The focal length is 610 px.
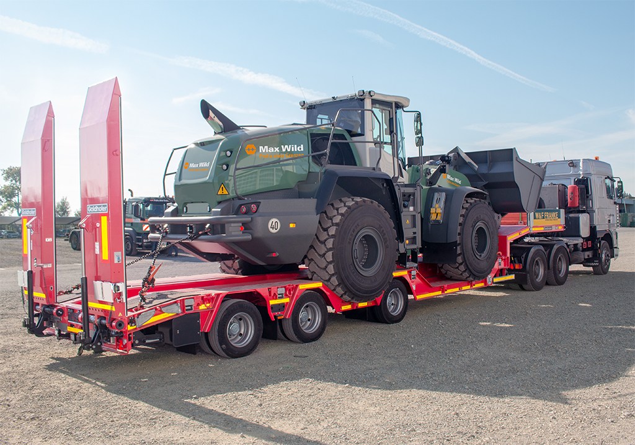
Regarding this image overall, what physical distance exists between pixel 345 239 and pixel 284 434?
3860 millimetres

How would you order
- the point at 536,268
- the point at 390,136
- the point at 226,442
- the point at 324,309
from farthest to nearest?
the point at 536,268 → the point at 390,136 → the point at 324,309 → the point at 226,442

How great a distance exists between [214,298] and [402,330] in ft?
10.4

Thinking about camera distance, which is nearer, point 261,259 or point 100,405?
point 100,405

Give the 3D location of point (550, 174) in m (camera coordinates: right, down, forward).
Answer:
(6.46, -1.34, 16.95)

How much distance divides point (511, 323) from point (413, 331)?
166cm

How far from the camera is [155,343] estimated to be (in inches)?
263

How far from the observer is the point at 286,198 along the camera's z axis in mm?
8055

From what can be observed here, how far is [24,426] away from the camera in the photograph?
16.6ft

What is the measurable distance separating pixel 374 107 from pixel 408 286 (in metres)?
2.95

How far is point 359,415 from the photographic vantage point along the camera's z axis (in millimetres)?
5203

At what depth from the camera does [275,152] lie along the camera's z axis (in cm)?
812

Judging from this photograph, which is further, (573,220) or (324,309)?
(573,220)

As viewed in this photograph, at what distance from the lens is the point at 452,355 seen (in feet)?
24.0

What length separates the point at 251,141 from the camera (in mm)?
7906

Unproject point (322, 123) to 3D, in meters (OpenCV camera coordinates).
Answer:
(0.08, -1.62, 10.07)

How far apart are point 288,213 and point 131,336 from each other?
2.55 metres

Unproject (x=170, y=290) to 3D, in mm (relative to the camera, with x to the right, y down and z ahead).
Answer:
(-1934, 892, 8062)

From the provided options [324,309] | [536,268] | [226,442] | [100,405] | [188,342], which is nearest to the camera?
[226,442]

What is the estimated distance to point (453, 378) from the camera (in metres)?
6.31

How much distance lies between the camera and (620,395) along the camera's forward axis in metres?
5.70

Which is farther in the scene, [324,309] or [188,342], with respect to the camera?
[324,309]

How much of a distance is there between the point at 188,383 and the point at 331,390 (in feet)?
4.81
